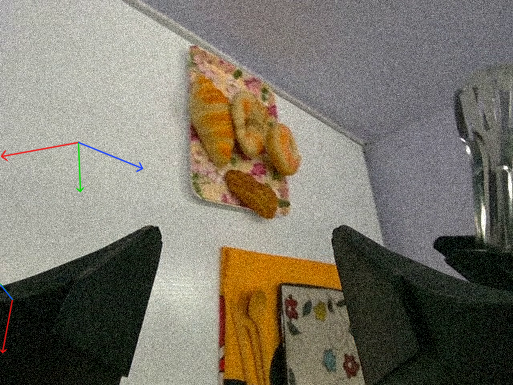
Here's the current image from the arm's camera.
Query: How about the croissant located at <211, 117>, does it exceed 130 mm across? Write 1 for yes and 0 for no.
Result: 0
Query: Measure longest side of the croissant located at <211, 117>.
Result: 147 mm
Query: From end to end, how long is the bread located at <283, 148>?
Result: 99 mm
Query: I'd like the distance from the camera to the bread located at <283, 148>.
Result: 555 mm
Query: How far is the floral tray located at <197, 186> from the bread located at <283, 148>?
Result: 176 mm
